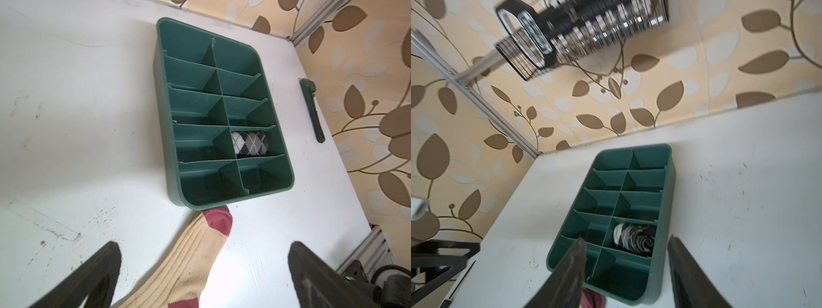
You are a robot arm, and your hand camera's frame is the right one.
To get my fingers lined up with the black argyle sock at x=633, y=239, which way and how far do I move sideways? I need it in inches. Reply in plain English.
The side offset from the fingertips to the black argyle sock at x=633, y=239 works out to 0.6 in to the right.
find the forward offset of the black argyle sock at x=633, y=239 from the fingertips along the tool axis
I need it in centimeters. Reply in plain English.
The forward offset of the black argyle sock at x=633, y=239 from the gripper's fingertips along the tool axis is 16.3 cm.
